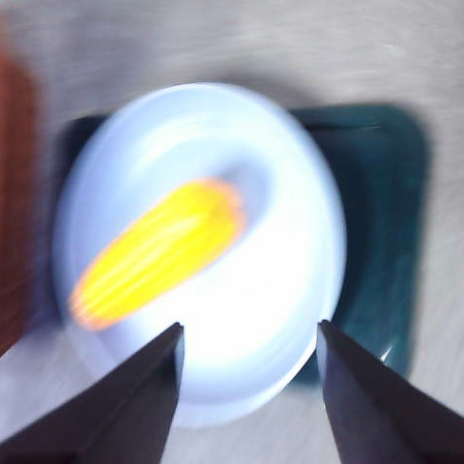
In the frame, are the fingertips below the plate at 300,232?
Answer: Yes
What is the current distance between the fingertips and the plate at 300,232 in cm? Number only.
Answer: 12.7
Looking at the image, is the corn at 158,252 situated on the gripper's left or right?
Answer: left
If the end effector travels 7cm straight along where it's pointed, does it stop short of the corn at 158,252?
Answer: Yes
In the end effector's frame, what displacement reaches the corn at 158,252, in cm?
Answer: left by 5.1, down by 2.7, forward by 11.7
